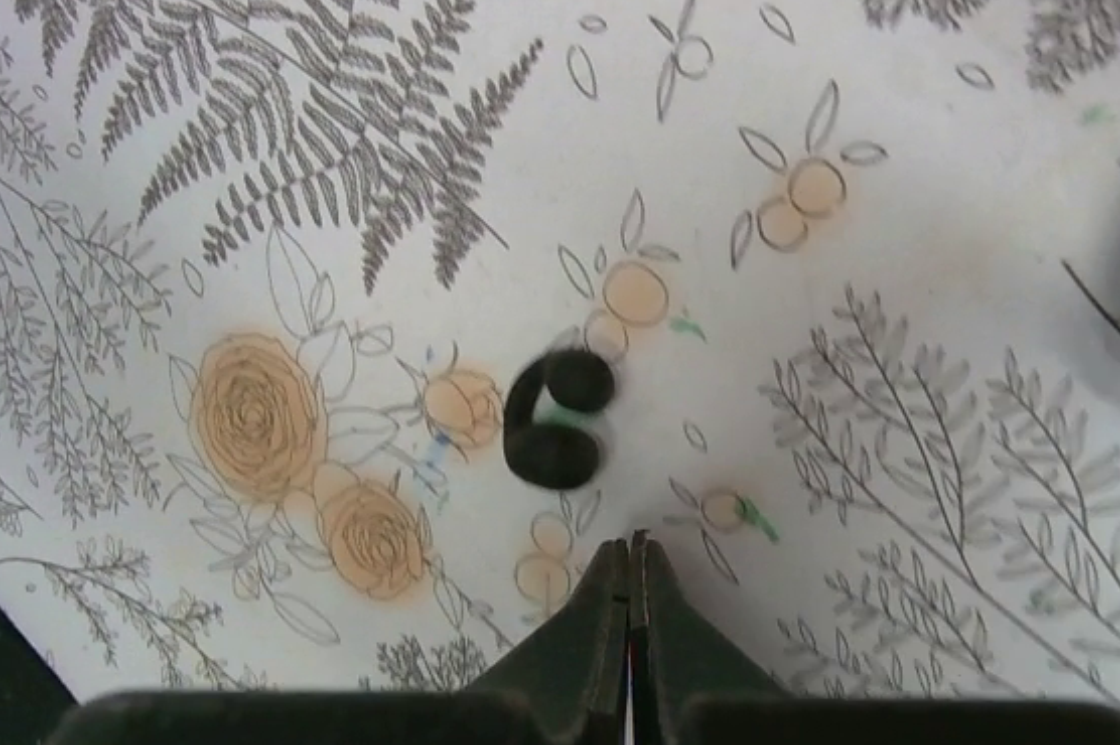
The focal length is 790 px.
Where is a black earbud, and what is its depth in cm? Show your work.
Location: (546, 454)
Edge pixels: (543, 486), (569, 349)
Size in the image = sqrt((569 - 543)^2 + (486 - 349)^2) = 139 px
True size: about 2.8 cm
Distance = focal length * true size / size in the image = 790 * 2.8 / 139 = 15.9 cm
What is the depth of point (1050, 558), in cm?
12.9
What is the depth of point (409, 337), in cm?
16.5
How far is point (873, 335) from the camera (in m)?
0.133
